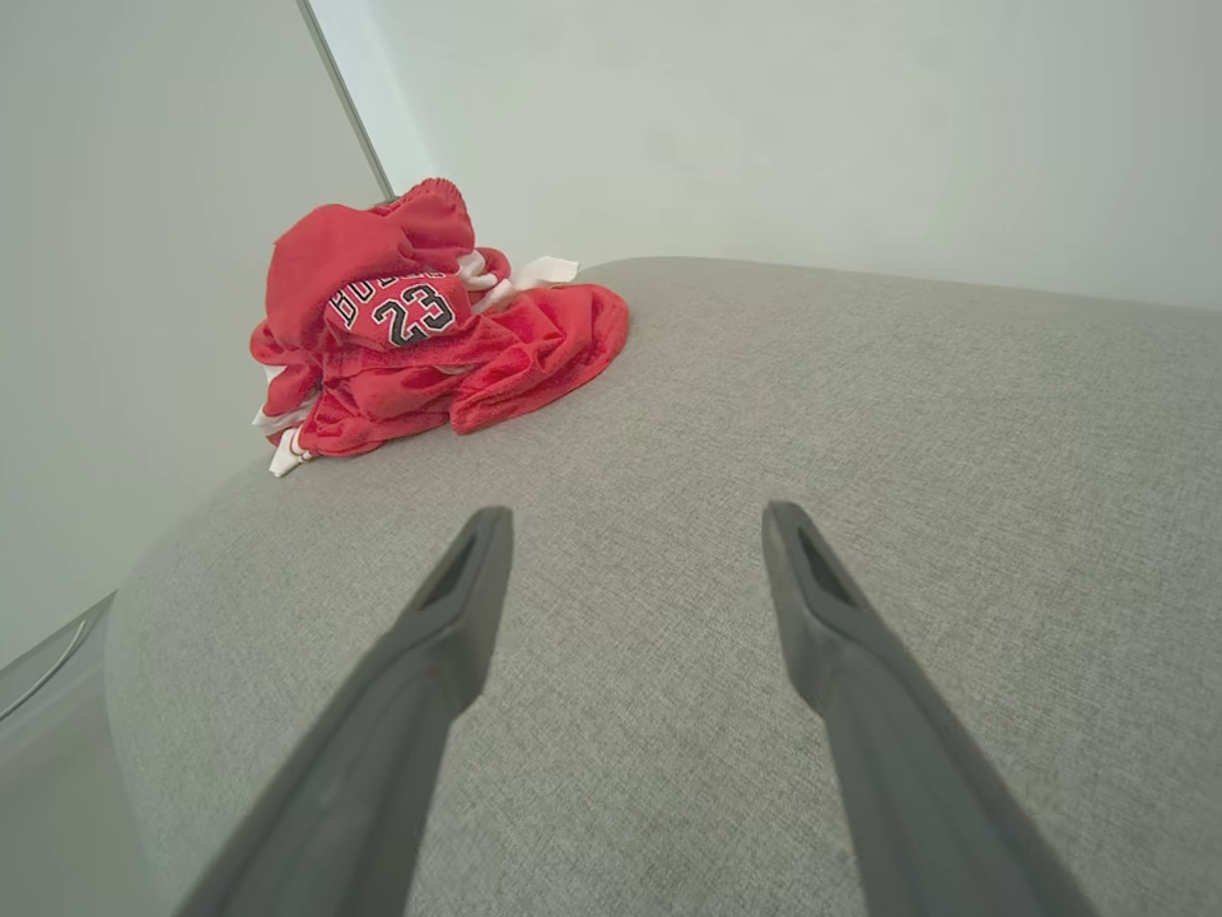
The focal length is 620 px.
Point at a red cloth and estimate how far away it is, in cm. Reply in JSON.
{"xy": [373, 333], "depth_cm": 31.4}
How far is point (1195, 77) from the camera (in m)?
0.352
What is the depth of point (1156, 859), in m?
0.125
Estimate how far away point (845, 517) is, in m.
0.217
